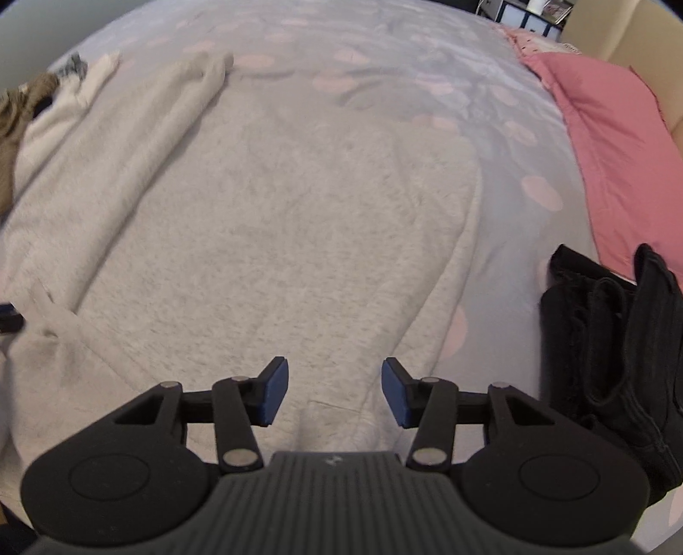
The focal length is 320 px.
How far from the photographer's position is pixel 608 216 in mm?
374

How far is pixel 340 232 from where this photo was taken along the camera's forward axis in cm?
29.5

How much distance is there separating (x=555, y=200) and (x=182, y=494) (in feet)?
1.640

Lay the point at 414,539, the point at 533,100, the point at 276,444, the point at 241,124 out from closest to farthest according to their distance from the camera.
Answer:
the point at 414,539, the point at 276,444, the point at 241,124, the point at 533,100

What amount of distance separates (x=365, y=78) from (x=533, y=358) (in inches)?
18.72

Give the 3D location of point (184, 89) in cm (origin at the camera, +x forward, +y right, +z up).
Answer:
(36.7, -22.3, 27.2)

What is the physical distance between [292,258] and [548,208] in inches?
13.65

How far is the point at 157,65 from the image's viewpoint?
1.531 feet

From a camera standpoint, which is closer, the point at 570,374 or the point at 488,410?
the point at 488,410

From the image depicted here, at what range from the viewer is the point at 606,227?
366mm

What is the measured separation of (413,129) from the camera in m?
0.394

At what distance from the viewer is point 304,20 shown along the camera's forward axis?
2.067ft

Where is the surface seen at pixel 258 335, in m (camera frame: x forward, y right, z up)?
(0.243, -0.065, -0.045)

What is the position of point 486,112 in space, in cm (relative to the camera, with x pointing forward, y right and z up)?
(46.7, 25.1, 28.6)

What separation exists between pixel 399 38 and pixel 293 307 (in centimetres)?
71.9

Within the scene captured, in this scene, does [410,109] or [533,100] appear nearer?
[410,109]

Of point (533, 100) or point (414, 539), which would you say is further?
point (533, 100)

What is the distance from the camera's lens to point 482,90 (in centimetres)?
51.4

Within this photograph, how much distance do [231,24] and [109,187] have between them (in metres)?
0.628

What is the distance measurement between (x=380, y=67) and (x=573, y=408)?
1.899ft

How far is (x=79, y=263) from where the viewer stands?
239 mm

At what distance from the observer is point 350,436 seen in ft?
0.598

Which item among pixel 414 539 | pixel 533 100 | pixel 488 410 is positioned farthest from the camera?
pixel 533 100
